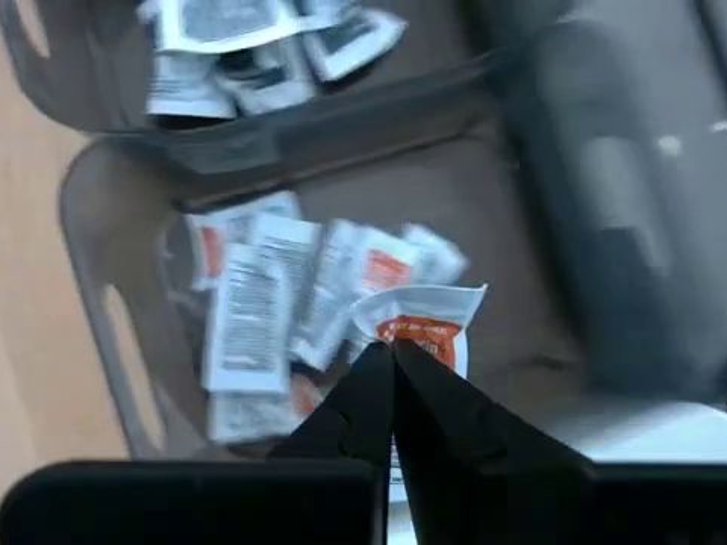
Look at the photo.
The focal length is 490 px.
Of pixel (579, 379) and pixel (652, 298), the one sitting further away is pixel (579, 379).
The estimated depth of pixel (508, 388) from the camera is 9.5 inches.
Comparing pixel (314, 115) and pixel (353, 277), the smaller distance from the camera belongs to pixel (314, 115).
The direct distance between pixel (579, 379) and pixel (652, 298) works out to 2.3 inches.
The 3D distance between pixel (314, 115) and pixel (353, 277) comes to 2.8 inches.
